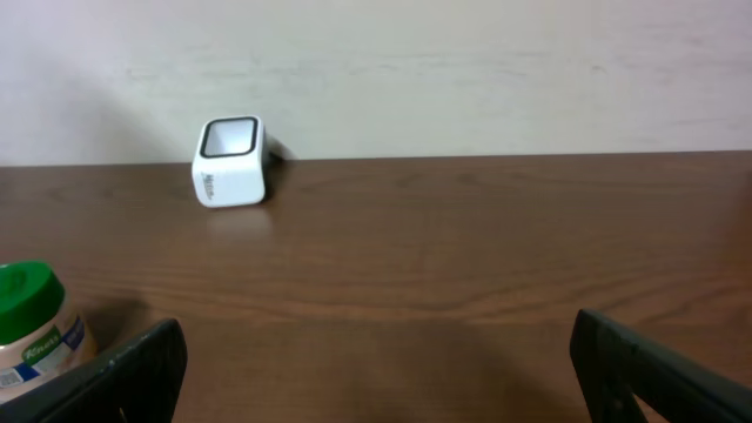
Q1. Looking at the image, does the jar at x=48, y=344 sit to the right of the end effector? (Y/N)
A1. N

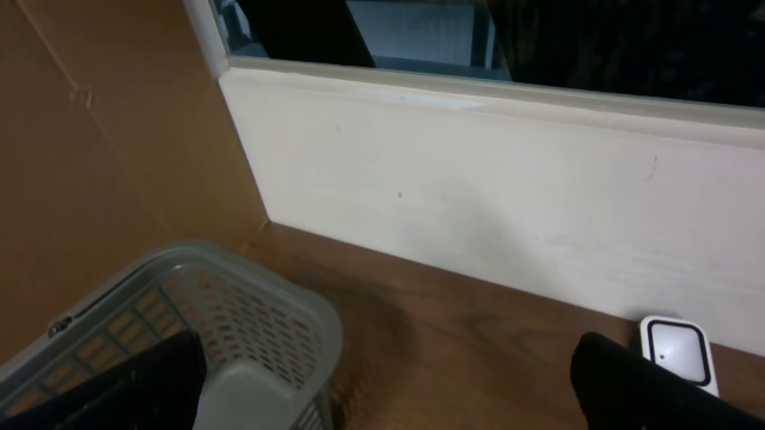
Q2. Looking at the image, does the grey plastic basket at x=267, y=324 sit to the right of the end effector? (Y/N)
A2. N

